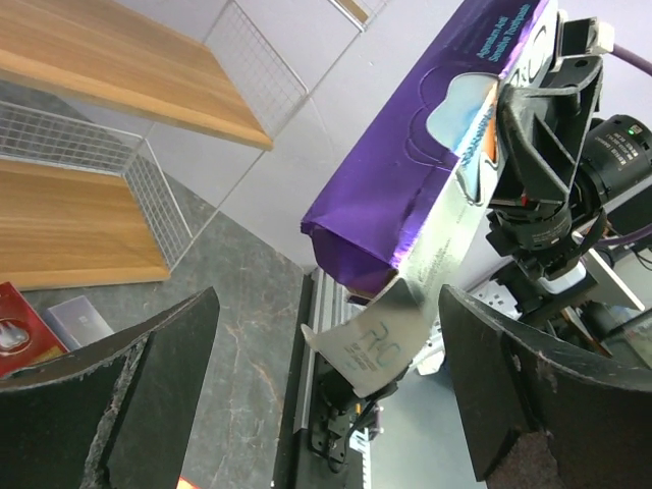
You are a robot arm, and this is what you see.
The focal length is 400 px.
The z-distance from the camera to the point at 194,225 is 67.1 cm.
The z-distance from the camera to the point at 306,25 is 60.9 cm.
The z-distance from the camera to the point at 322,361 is 63.6 cm.
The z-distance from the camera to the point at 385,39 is 62.3 cm.
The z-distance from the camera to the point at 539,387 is 7.7 cm.
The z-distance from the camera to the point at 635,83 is 63.3 cm.
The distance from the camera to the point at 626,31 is 59.3 cm.
